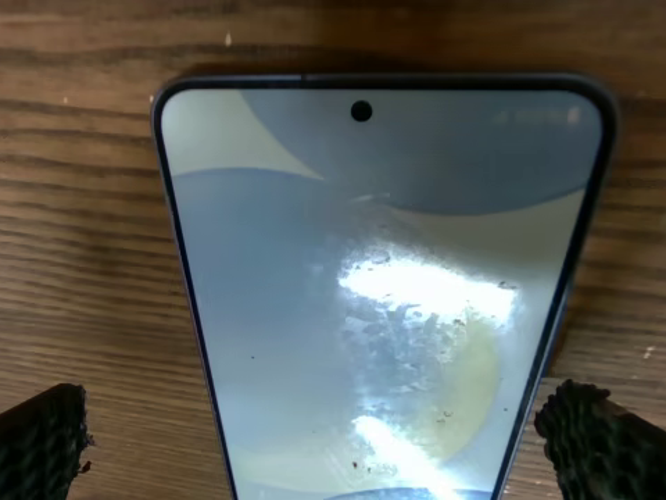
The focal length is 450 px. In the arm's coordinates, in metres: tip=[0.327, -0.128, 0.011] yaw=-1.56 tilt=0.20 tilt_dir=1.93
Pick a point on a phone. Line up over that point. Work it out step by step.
Phone: at (382, 196)
Spot straight below the gripper: (309, 365)
Gap right in the image ≈ 0.012 m
Gap up in the image ≈ 0.045 m
Image right, in the arm's axes = (cos(yaw), sin(yaw)) = (cos(-1.56), sin(-1.56)) = (0.011, -1.000)
Image up, in the arm's axes = (-sin(yaw), cos(yaw)) = (1.000, 0.011)
Move = gap right × image right + gap up × image up = 0.012 × (0.011, -1.000) + 0.045 × (1.000, 0.011) = (0.045, -0.012) m
Target = tip + move = (0.327, -0.128) + (0.045, -0.012) = (0.372, -0.140) m
Length of the move = √(0.045² + (-0.012)²) = 0.047 m
Lined up before the move (within 0.02 m)? 0.047 ≥ 0.02, so no
